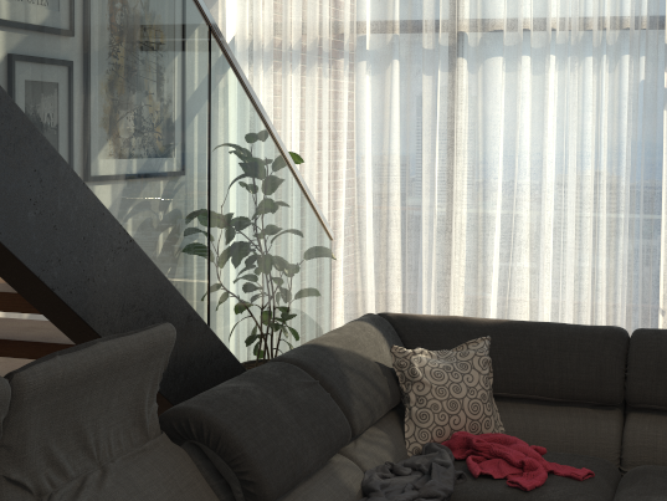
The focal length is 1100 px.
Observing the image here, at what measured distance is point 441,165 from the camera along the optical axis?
18.4 feet

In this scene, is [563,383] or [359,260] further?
[359,260]

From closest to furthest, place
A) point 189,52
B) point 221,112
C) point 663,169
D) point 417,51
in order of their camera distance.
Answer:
point 189,52 → point 221,112 → point 663,169 → point 417,51

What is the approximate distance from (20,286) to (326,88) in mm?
3407

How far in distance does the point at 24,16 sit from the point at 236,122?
1093 mm

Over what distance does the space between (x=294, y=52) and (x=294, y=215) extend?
2.07 metres

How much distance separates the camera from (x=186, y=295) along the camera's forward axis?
3.18 m

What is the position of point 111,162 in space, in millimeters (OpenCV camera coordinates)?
(-551, -220, 2769)

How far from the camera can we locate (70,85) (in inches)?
102

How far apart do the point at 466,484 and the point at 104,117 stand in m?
1.52

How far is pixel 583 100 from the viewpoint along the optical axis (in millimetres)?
5406

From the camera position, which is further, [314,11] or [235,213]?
[314,11]

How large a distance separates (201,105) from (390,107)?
2657 mm

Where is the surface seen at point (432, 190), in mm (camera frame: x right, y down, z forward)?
(507, -304, 5586)

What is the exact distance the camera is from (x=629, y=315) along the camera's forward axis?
17.5 feet

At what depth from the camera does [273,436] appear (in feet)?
9.44

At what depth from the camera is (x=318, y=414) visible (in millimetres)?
3148

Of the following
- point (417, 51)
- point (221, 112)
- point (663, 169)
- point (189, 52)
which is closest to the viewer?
point (189, 52)

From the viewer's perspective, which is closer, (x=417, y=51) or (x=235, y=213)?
(x=235, y=213)

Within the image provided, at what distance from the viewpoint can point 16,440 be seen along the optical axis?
2.20 metres

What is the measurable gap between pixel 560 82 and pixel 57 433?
3652 mm

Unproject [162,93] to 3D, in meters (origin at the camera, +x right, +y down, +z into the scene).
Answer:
(-0.46, -0.42, 2.99)

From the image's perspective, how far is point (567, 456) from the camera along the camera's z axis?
142 inches
